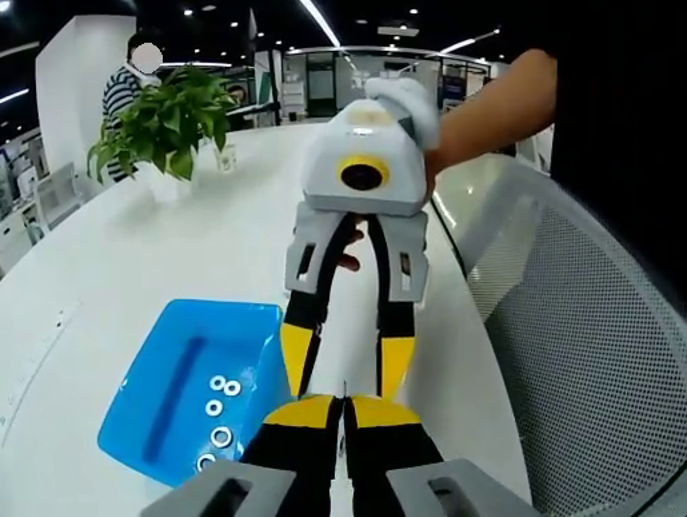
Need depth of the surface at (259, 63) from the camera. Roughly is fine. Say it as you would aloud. one hundred sixty-one centimetres
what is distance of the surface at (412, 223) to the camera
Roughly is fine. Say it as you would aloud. nineteen centimetres
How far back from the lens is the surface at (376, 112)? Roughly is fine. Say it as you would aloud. fourteen centimetres
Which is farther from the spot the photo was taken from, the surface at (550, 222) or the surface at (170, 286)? the surface at (170, 286)
